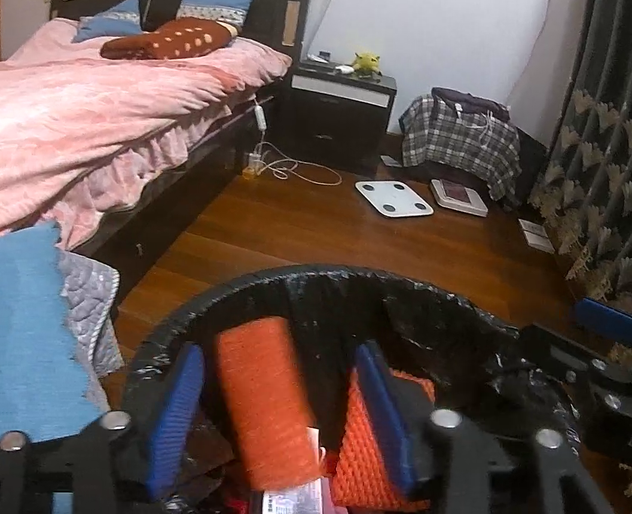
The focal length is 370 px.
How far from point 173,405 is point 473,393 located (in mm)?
306

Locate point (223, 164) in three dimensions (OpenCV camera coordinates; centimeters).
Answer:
(-34.9, -35.5, 133.8)

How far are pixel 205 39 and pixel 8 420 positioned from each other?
158.9 centimetres

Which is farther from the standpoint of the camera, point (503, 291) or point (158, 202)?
point (503, 291)

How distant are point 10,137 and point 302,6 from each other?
163.5cm

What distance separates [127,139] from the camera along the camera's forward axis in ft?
2.424

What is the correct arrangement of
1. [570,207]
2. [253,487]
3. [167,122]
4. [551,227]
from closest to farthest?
[253,487], [167,122], [570,207], [551,227]

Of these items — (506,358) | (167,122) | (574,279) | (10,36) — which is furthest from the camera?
(10,36)

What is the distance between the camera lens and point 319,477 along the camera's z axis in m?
0.264

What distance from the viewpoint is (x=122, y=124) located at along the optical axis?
28.63 inches

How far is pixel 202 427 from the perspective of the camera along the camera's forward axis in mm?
218

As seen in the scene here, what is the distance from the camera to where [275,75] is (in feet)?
5.173

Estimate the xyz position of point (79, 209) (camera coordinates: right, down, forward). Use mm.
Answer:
(-495, -102, 654)

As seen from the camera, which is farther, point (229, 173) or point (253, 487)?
point (229, 173)

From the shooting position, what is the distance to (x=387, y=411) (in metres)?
0.090

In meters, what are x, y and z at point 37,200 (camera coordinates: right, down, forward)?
(-0.489, -0.101, 0.506)

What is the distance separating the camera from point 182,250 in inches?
43.22

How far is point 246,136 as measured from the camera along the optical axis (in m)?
1.440

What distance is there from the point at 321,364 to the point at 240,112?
3.982 ft

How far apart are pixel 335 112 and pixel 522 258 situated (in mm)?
1066

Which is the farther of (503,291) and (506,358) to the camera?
(503,291)

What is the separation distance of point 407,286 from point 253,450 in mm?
215

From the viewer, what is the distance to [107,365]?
467 millimetres
